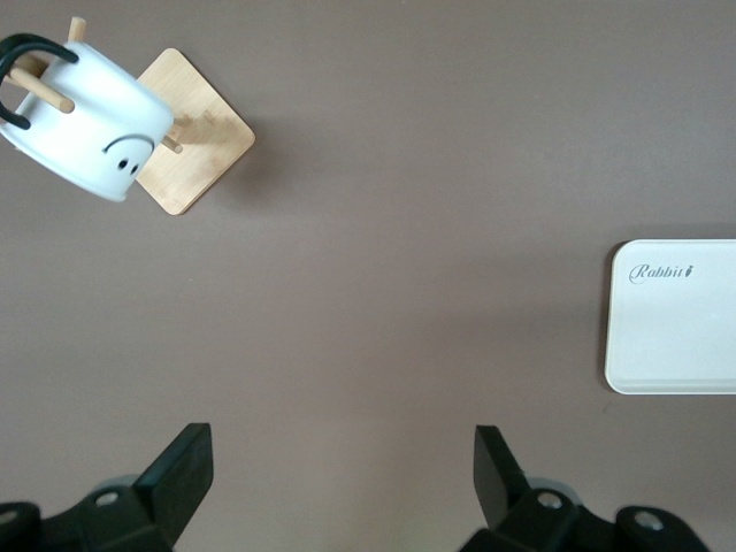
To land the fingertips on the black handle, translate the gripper 21.2 centimeters left, 20.7 centimeters up and 14.3 centimeters forward.
